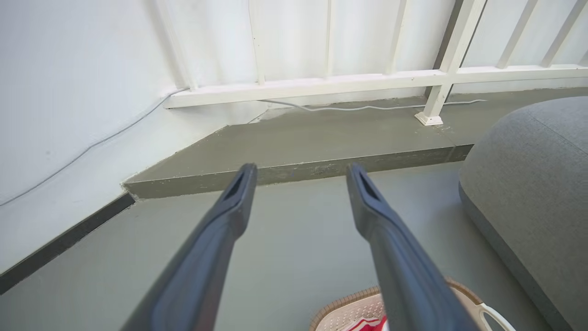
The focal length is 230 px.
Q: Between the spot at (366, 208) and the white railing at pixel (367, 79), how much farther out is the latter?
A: 57.9 cm
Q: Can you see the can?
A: No
